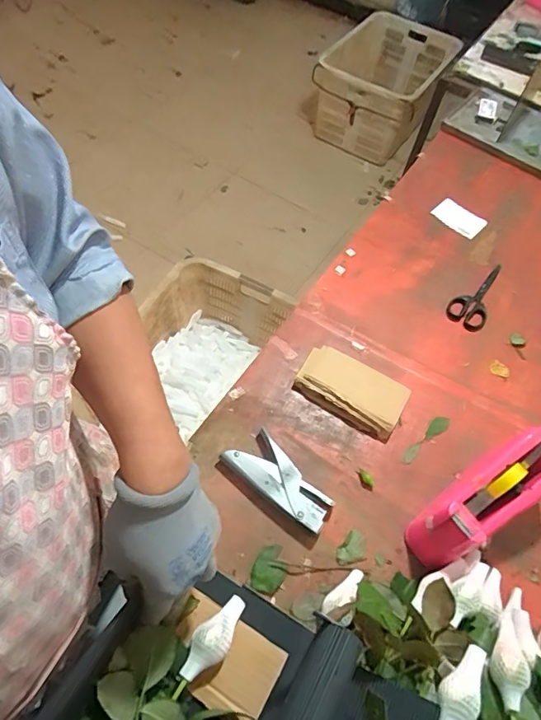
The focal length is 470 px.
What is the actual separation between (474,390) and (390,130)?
5.268 feet

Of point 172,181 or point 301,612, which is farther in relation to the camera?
point 172,181

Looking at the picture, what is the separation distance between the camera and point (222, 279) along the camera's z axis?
142.7 cm

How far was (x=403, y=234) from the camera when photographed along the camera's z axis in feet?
2.896

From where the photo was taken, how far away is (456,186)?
3.031 ft

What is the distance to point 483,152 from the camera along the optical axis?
3.301 feet

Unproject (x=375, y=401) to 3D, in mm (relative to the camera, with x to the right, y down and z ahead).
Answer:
(148, 58, 659)

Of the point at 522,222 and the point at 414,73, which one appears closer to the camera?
the point at 522,222

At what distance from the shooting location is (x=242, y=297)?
1.444 m

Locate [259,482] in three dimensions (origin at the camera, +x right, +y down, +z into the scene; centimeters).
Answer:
(-1.4, 15.5, 59.6)

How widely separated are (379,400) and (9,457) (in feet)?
1.659

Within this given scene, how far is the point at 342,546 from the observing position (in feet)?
1.888

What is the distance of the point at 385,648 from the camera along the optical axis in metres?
0.460

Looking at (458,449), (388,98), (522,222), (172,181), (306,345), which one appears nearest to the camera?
(458,449)

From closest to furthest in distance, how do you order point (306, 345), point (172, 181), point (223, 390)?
1. point (306, 345)
2. point (223, 390)
3. point (172, 181)

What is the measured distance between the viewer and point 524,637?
49.4 centimetres

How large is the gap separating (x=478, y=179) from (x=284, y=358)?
0.598m

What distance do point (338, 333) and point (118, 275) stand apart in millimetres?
437

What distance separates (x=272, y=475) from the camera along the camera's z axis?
60.0cm

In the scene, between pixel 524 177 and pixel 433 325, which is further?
pixel 524 177

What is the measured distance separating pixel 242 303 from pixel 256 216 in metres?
0.668

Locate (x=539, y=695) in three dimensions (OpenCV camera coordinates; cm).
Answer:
(26.2, 32.7, 45.8)

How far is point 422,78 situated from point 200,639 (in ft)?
8.146
